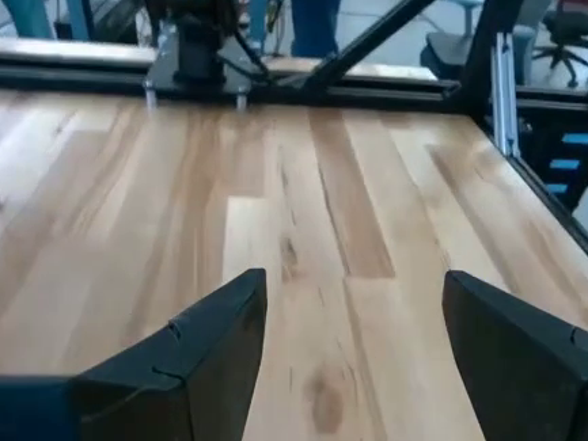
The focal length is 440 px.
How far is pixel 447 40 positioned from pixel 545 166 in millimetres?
1973

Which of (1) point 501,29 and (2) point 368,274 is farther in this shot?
(1) point 501,29

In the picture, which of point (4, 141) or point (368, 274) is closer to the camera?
point (368, 274)

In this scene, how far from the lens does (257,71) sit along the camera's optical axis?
56.1 centimetres

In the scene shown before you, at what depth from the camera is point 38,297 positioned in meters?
0.302

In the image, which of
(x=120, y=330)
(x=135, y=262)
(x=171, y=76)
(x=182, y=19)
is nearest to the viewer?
(x=120, y=330)

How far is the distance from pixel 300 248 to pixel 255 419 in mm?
144

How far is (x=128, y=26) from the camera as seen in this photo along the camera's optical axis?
2.179 m

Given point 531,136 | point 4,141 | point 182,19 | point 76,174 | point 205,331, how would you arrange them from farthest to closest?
point 531,136, point 182,19, point 4,141, point 76,174, point 205,331

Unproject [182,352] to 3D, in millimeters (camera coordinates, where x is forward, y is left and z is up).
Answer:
(66, 16, -19)

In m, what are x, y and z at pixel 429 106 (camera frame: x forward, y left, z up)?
(0.586, -0.185, 0.155)

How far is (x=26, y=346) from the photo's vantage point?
0.893 feet

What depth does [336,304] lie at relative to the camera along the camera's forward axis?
31.3cm

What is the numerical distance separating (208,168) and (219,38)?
7.60 inches

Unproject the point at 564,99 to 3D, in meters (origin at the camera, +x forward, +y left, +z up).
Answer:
(0.616, -0.398, 0.178)

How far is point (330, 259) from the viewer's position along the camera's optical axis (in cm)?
34.9

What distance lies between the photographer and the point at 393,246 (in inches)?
14.47

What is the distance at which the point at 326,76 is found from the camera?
55.6 centimetres

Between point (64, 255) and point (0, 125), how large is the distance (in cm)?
23.4

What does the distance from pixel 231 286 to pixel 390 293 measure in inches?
9.83

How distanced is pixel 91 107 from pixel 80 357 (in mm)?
349

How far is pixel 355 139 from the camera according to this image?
1.691ft

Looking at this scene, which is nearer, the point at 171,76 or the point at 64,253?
the point at 64,253
